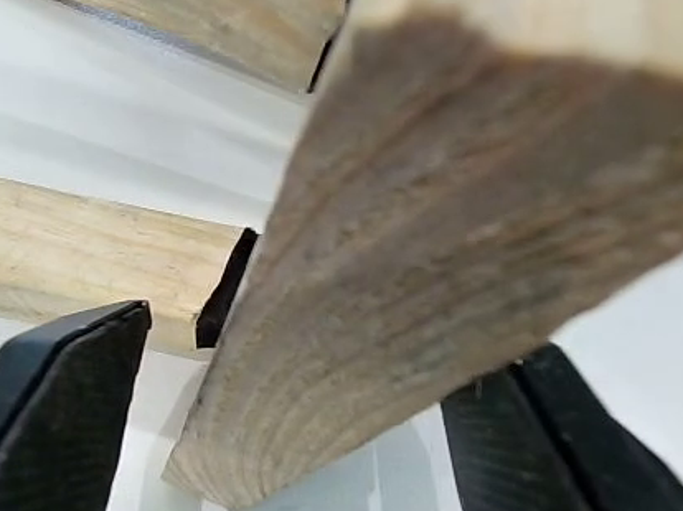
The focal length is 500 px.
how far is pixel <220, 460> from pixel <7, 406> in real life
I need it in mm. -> approximately 53 mm
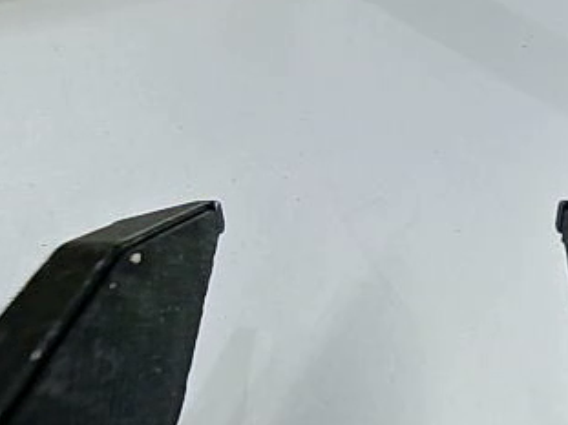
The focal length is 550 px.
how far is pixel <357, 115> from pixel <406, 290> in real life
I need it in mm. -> approximately 54 mm
